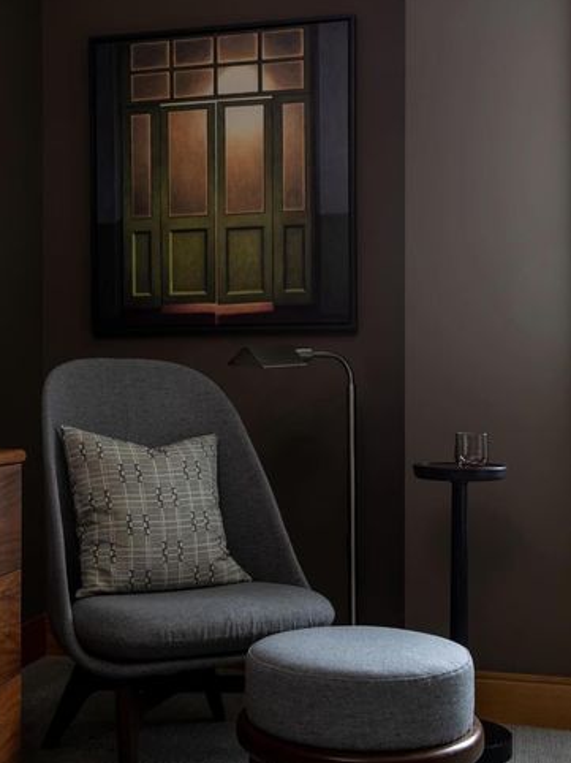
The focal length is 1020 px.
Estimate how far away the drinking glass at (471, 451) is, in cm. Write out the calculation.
Edges: (453, 449), (488, 449)
Actual size ≈ 9.3 cm
Size in pixels = 488 - 453 = 35 px
Distance = focal length · actual size / size in pixels = 1020 · 9.3 / 35 = 271.0 cm
